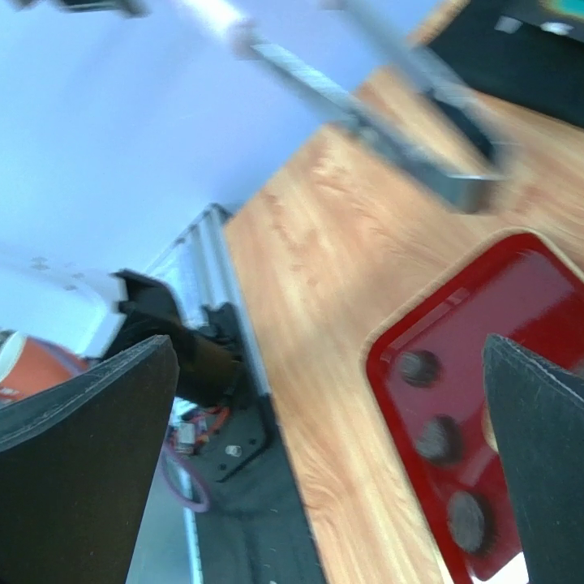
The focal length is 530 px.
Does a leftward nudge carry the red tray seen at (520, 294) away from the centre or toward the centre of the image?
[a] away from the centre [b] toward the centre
[b]

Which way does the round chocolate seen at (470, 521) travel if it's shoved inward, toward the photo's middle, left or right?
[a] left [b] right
[a]

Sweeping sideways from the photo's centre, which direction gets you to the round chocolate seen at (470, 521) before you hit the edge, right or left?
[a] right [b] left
[a]

